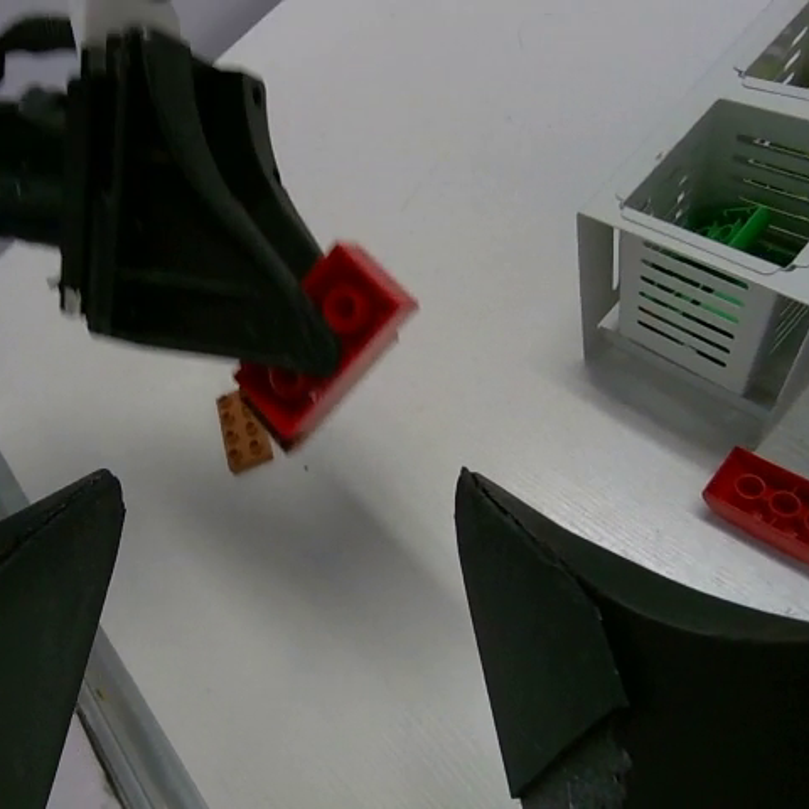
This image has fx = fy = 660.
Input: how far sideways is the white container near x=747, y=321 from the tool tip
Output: 20.1 centimetres to the right
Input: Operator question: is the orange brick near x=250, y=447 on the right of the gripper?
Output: no
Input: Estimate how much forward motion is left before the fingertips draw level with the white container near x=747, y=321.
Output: 14.0 centimetres
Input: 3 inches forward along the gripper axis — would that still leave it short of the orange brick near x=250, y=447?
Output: yes
